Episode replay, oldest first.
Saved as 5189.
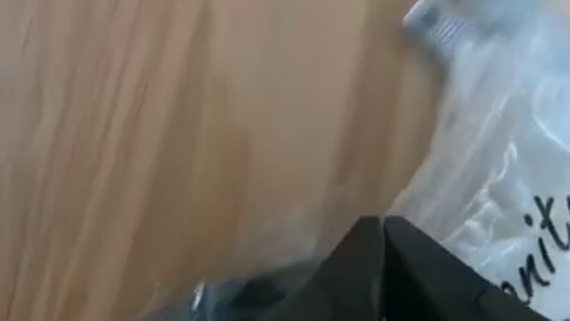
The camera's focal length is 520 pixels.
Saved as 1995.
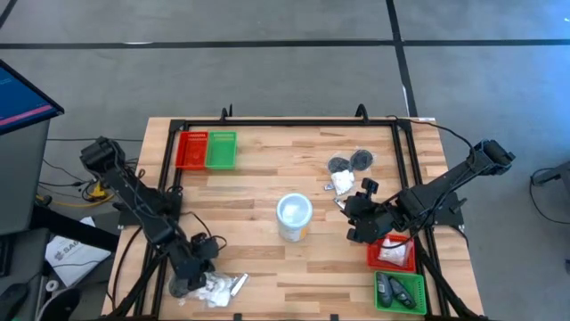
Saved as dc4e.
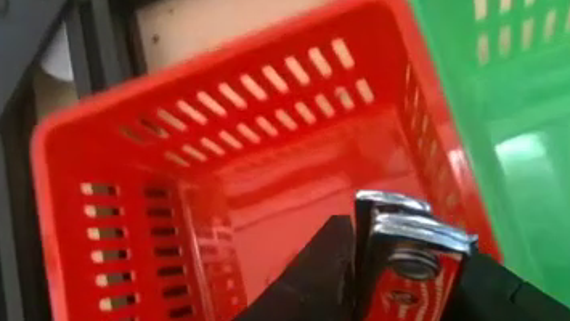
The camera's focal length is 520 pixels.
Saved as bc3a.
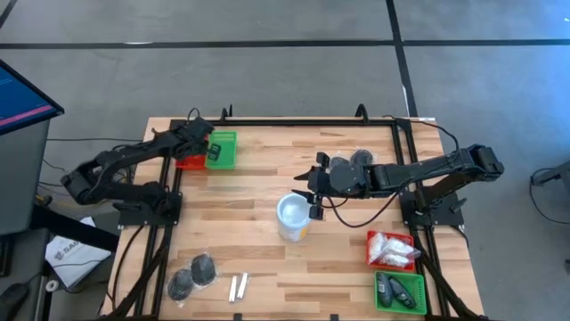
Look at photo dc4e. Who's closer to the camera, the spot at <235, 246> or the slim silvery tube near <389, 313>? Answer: The slim silvery tube near <389, 313>.
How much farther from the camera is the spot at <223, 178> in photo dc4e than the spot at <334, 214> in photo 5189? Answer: 0.043 metres.
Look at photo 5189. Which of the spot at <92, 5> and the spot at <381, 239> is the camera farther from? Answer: The spot at <92, 5>.
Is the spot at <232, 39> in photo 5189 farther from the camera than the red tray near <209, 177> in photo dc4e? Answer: No.
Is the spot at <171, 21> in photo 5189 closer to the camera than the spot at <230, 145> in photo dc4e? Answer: Yes.
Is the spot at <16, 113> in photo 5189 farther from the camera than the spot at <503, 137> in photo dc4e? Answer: No.
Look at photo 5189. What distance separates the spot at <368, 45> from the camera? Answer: Roughly 0.154 metres.
